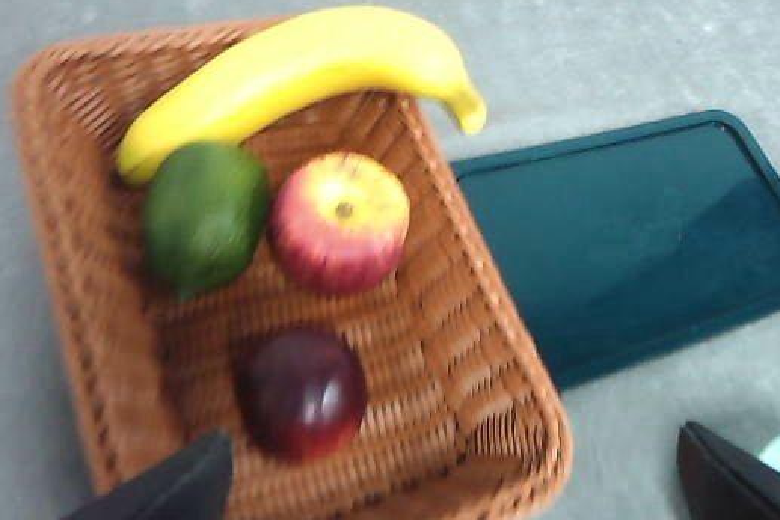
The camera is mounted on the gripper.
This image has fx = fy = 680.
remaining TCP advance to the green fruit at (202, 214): 21.1 centimetres
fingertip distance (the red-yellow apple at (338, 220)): 22.1 centimetres
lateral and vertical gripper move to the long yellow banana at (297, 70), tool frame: 8.4 centimetres left, 4.9 centimetres up
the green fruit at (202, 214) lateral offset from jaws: 12.2 centimetres left
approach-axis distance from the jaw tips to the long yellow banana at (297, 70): 26.9 centimetres
